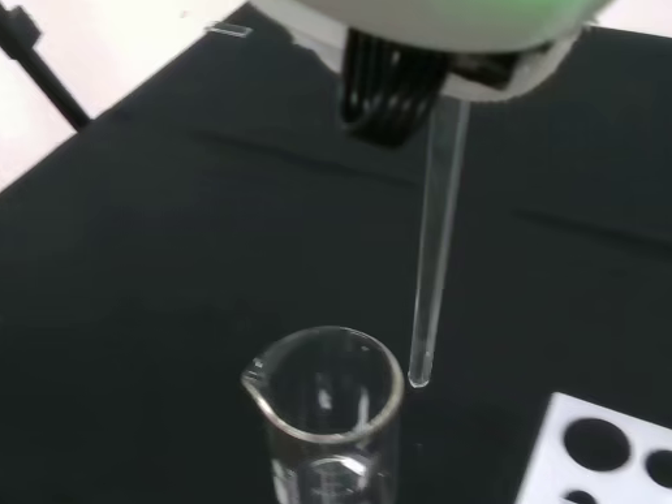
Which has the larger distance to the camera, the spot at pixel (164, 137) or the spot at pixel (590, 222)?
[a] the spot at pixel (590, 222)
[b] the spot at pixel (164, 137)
[b] the spot at pixel (164, 137)
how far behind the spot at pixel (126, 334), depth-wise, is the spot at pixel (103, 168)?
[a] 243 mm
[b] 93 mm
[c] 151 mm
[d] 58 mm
[c] 151 mm
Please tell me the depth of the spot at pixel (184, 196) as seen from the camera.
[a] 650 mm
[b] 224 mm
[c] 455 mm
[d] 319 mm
[a] 650 mm
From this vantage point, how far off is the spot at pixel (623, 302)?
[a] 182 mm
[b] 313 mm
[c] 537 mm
[c] 537 mm
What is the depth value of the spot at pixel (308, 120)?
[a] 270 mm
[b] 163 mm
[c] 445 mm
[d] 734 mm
[d] 734 mm
